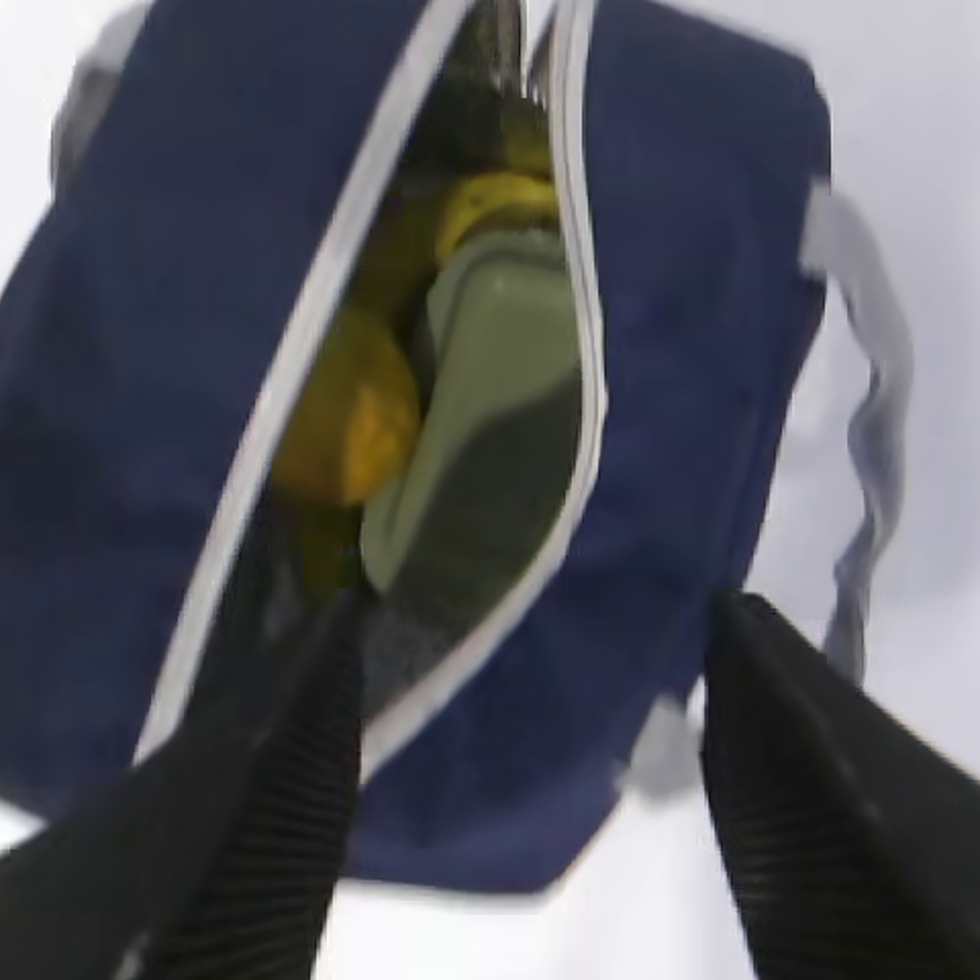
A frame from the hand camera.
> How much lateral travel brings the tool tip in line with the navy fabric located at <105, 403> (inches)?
left: 3.3
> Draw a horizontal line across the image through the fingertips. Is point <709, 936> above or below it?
below
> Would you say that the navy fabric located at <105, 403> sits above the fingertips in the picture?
yes
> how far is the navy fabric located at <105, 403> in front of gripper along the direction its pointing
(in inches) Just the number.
3.6
